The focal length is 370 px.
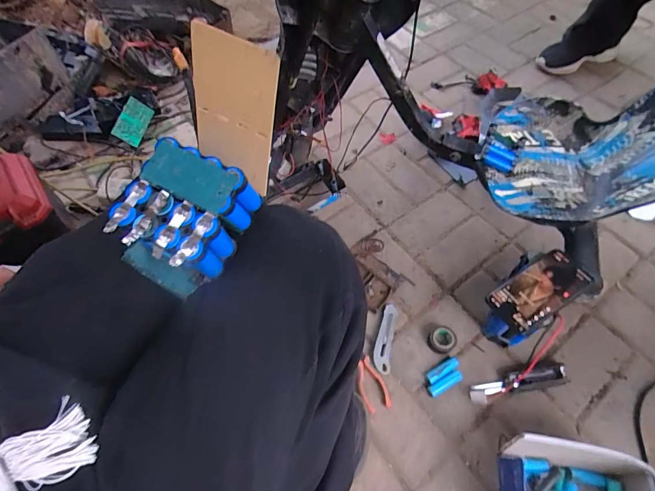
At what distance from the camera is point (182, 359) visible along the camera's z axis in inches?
12.32

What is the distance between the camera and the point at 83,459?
0.263m

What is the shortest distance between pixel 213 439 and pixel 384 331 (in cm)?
46.0

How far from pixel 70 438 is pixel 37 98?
102.5 cm

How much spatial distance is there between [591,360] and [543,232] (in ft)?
0.882

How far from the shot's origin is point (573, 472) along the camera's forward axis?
0.581m

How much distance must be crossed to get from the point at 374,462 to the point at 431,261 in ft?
1.305

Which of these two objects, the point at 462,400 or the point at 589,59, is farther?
the point at 589,59

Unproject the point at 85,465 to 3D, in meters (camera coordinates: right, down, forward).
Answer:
(-0.172, 0.157, 0.263)

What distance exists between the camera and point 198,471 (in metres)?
0.281

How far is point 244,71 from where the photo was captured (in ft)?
0.831

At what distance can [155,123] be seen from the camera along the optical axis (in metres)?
0.986

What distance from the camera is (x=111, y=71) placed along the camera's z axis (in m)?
1.048

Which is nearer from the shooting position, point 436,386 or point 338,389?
point 338,389

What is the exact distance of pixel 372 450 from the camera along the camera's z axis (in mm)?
617

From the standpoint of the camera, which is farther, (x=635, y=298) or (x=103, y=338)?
(x=635, y=298)

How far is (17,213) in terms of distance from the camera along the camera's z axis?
640 mm

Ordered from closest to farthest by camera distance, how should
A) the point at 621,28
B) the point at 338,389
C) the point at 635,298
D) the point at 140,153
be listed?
the point at 338,389
the point at 635,298
the point at 140,153
the point at 621,28

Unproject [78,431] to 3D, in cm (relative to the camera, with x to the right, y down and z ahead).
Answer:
(-18.1, 13.5, 26.9)

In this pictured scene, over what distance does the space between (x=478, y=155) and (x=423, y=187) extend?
218mm

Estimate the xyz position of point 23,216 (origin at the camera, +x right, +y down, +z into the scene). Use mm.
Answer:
(-530, -50, 645)

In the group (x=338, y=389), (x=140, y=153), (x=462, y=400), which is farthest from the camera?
(x=140, y=153)

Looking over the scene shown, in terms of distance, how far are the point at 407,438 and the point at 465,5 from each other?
1.448 meters
